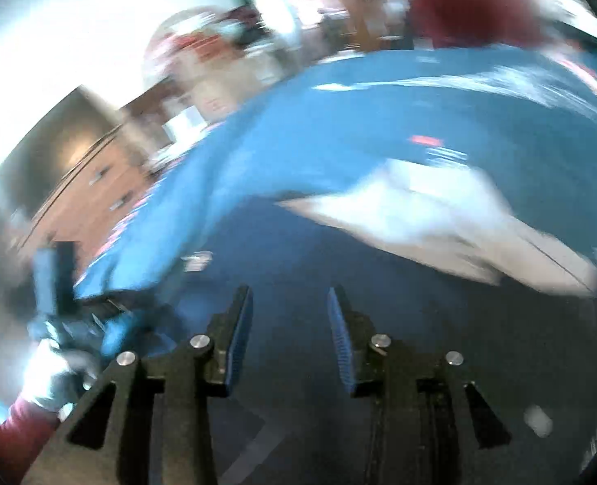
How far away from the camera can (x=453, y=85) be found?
455 millimetres

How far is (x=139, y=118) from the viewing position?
1314 mm

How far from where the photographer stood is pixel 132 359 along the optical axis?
2.50 inches

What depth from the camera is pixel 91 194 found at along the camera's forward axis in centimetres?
104.9

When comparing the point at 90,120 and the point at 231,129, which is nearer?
the point at 231,129

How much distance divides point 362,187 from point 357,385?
31.0 cm

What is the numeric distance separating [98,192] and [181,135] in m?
0.693

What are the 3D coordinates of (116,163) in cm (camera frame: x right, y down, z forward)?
(-106.0, -45.4, 113.9)

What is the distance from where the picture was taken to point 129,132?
1.292 meters

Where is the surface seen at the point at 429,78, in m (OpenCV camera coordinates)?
(0.371, -0.449, 0.517)

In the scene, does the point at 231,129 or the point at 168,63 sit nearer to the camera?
the point at 231,129

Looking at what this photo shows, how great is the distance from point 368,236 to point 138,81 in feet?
6.346

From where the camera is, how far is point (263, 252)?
1.164 feet

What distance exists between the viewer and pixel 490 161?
282 mm

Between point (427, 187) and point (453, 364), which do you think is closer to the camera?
point (453, 364)

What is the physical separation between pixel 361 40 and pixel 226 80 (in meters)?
1.017

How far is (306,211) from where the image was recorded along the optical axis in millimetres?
369
